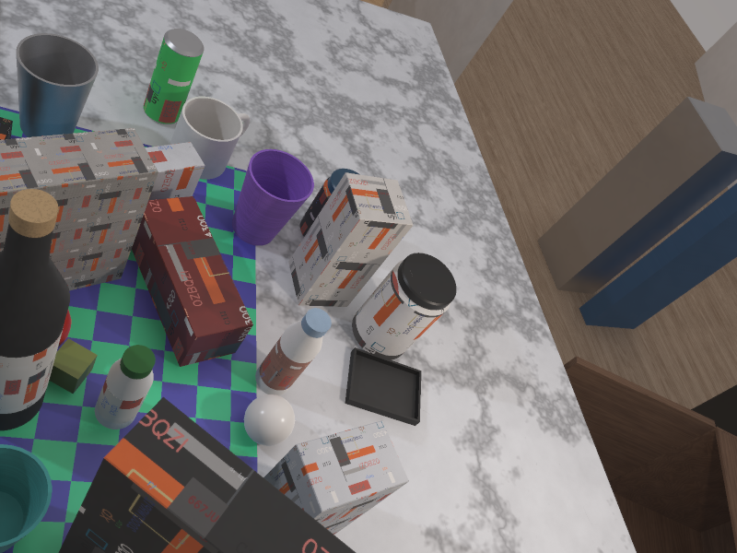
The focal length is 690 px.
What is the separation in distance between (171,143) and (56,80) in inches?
6.32

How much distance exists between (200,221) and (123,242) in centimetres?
10.5

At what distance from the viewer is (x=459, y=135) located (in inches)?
52.92

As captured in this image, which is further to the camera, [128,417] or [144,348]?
[128,417]

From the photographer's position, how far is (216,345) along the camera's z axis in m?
0.790

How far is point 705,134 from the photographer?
2.217 metres

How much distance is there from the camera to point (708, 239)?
7.546 ft

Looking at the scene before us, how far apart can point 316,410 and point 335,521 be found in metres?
0.189

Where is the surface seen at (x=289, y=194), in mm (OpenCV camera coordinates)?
(-108, -111, 946)

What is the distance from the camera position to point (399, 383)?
924 millimetres

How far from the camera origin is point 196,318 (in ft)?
2.496

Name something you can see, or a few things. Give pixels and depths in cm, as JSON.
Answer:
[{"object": "can", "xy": [172, 76], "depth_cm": 93.0}, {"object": "block", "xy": [72, 366], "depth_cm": 70.4}, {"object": "jar", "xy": [403, 306], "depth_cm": 84.8}, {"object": "box", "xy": [349, 241], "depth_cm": 82.5}]

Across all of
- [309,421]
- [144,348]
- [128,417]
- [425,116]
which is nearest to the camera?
[144,348]

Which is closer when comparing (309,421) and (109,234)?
(109,234)

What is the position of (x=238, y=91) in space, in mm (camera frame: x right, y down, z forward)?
(-210, -298, 1118)

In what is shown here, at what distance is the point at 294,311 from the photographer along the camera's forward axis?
0.916 meters

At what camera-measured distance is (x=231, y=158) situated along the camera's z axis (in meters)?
1.024

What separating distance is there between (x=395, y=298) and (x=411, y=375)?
0.143m
